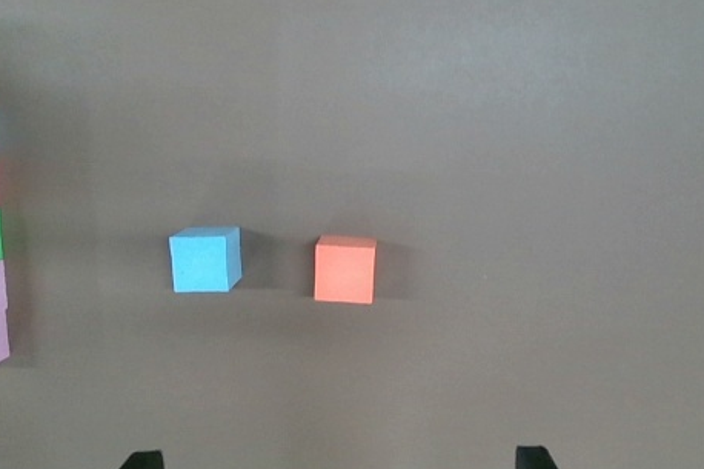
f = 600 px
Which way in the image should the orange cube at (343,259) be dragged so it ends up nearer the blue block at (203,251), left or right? left
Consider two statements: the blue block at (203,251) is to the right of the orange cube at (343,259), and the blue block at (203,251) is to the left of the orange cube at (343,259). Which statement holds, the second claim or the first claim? the second claim
